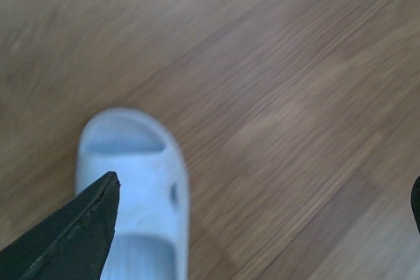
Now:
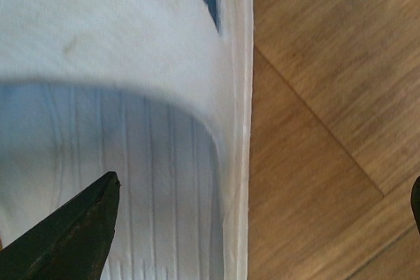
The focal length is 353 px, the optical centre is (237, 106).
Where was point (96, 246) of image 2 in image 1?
on the gripper
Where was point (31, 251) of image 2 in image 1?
on the gripper
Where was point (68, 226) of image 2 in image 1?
on the gripper
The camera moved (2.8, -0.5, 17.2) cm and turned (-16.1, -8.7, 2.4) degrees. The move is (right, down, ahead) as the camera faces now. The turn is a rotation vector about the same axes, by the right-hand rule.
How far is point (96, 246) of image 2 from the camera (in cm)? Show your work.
Same point in image 1: it moves with the camera, so can't triangulate
Depth by eye ≈ 8.5 cm
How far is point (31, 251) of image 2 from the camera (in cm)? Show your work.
Same point in image 1: it moves with the camera, so can't triangulate
Depth by eye ≈ 6.7 cm
